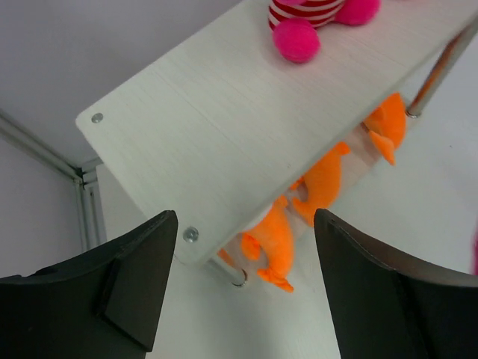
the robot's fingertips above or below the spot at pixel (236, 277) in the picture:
above
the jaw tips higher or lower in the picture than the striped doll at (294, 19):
lower
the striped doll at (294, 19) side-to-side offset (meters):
right by 0.044
